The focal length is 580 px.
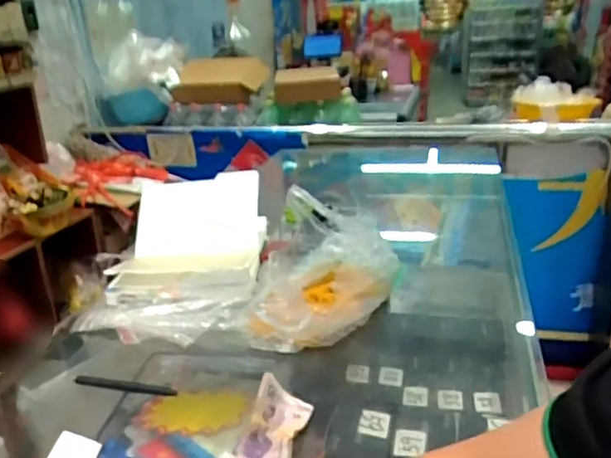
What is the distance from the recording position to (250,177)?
3.089 feet

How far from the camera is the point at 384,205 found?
1.640 metres

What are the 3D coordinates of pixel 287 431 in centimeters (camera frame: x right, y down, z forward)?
(-1.7, 18.6, 53.2)

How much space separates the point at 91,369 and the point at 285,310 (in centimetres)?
126.7

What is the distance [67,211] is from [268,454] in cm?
157.6

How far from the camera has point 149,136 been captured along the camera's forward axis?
8.331ft

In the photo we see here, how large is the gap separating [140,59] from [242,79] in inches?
19.90

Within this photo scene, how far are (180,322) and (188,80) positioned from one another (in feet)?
7.189

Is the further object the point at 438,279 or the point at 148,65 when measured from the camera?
the point at 148,65

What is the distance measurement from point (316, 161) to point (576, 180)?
0.852 m

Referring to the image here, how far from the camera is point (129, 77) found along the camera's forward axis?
2773 millimetres

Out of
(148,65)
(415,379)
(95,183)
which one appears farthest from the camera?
(148,65)

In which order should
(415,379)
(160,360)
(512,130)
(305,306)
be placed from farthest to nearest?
(512,130), (160,360), (415,379), (305,306)

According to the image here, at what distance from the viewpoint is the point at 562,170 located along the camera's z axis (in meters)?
1.930

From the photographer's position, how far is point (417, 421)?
61.7 cm

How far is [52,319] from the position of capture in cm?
178.8

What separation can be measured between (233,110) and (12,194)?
1298 millimetres

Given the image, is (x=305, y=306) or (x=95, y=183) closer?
(x=305, y=306)

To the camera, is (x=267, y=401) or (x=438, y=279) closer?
(x=267, y=401)

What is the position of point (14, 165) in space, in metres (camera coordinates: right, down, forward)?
(-1.019, -0.223, 1.967)

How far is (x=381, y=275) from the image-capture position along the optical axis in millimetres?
718

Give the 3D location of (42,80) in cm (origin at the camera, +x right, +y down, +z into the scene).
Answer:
(-116.8, -66.0, 250.6)

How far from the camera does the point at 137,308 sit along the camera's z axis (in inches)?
31.97
